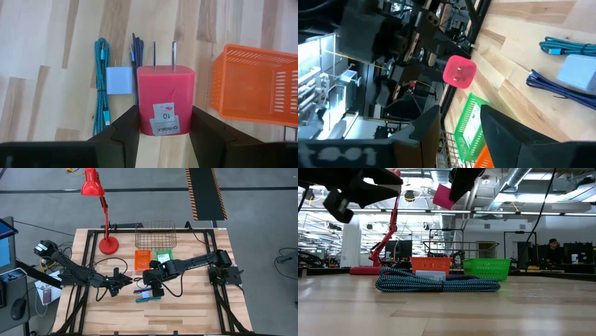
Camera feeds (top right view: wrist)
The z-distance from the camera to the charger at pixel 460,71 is 0.17 m.
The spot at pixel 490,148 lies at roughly 0.09 m from the camera.
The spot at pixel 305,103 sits 3.16 m from the camera.
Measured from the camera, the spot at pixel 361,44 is 0.15 m away.
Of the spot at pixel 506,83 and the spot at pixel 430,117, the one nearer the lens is the spot at pixel 430,117.
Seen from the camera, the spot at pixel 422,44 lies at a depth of 0.21 m.
